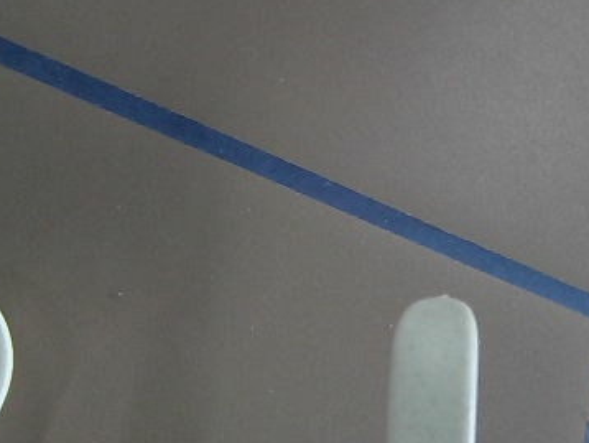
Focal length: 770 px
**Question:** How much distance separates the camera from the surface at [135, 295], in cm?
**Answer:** 28.2 cm or so.

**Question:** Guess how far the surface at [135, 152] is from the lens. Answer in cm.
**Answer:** I'd estimate 29.2 cm.

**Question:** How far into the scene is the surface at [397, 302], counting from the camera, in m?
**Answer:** The depth is 0.301 m.

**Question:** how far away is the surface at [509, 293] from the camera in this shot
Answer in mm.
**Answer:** I'd say 312 mm.

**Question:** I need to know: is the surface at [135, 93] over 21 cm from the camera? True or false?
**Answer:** true

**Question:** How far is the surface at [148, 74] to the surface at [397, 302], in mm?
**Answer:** About 130 mm, straight-line.

